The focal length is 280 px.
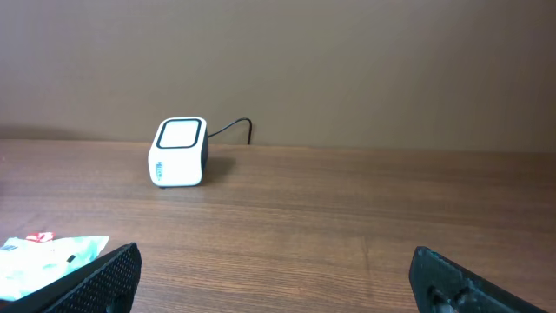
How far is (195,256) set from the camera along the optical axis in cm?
34.2

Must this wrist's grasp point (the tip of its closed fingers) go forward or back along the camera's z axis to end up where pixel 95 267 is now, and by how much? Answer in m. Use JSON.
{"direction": "back", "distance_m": 0.021}

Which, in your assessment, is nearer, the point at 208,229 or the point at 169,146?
the point at 208,229

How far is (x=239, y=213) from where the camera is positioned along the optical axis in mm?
417

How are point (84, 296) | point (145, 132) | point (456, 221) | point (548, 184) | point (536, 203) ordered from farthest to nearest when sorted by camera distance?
1. point (145, 132)
2. point (548, 184)
3. point (536, 203)
4. point (456, 221)
5. point (84, 296)

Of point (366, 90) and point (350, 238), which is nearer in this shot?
point (350, 238)

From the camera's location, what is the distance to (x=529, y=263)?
1.059ft

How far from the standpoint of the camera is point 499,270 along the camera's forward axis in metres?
0.313

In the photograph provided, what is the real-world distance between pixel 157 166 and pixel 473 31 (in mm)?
601

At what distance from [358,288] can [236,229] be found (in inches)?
6.72

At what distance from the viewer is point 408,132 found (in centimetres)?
59.4

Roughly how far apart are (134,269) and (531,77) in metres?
0.698

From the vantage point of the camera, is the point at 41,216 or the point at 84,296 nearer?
the point at 84,296

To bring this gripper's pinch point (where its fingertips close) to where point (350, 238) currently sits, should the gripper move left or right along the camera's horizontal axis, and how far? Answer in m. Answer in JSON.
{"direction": "right", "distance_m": 0.098}

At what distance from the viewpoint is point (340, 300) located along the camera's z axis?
0.934 ft

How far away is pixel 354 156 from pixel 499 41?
1.071 feet

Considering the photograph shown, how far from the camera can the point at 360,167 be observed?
539 millimetres

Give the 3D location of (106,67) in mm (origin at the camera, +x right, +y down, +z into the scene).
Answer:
(-367, -191, 607)

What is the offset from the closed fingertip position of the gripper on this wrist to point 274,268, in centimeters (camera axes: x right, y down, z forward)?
(-0.1, 9.5, 23.0)

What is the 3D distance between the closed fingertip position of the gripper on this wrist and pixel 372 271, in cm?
26.6

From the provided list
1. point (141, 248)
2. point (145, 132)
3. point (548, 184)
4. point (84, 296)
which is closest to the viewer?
point (84, 296)

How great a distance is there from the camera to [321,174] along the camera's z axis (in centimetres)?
51.8

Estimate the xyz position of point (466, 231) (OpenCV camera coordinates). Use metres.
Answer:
(0.254, 0.101, 0.371)

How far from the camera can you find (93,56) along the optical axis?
23.67 inches

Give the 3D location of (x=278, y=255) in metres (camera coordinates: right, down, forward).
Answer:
(0.004, 0.121, 0.342)

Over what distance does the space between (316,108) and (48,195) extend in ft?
1.689

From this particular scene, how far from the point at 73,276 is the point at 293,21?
541 mm
